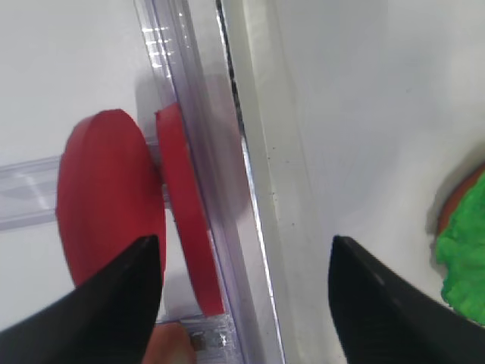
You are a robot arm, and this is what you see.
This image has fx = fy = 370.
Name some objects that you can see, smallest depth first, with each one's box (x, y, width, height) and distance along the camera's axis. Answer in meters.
red plastic object: [157, 103, 67, 213]; 0.113 m
red plastic object: [56, 110, 110, 175]; 0.124 m
green lettuce: [436, 174, 49, 151]; 0.182 m
brown round object: [142, 323, 54, 41]; 0.187 m
brown round object: [438, 164, 47, 71]; 0.187 m
clear plastic container: [0, 0, 283, 364]; 0.231 m

